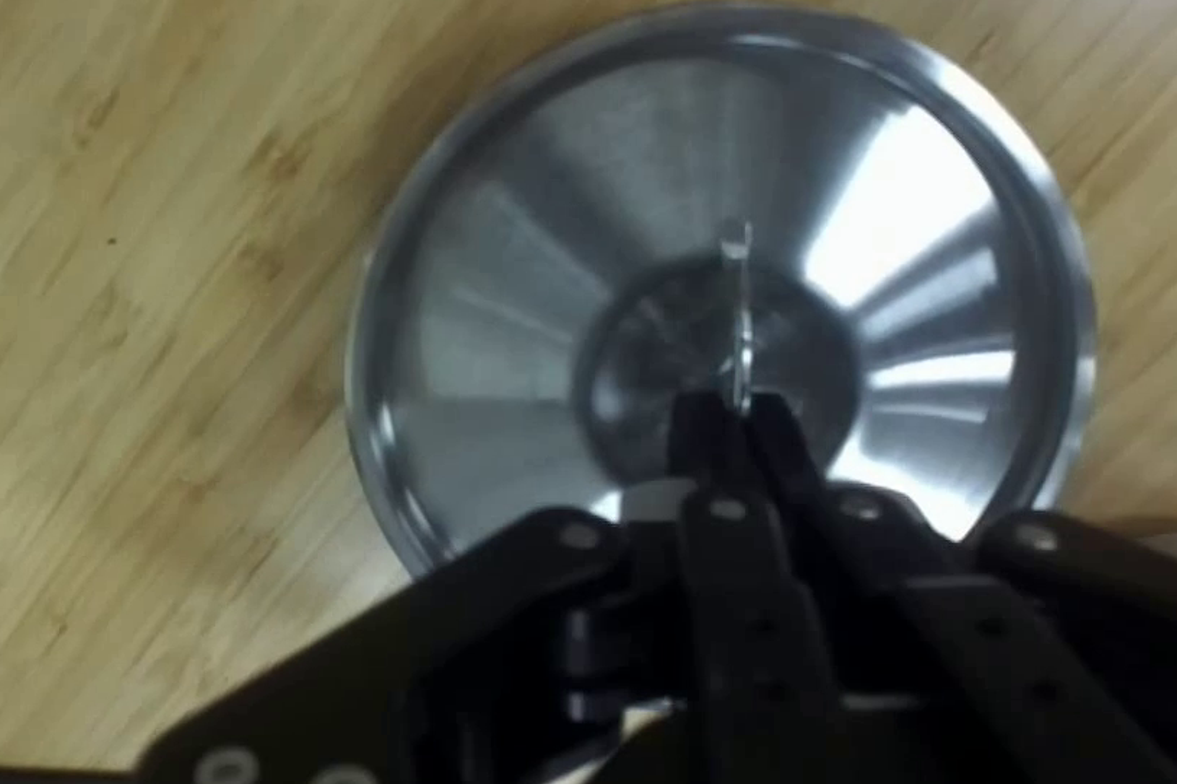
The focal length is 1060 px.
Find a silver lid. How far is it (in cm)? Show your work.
Pixel: (738, 198)
Edge pixels: (361, 300), (1083, 255)
Span in pixels = √((1083 - 361)² + (300 - 255)²) = 723 px
Physical span ≈ 11.5 cm
Distance from the camera = focal length · physical span / span in pixels = 1060 · 11.5 / 723 = 16.9 cm
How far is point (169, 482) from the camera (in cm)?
20.9
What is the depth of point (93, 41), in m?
0.180
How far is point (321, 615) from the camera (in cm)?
22.1
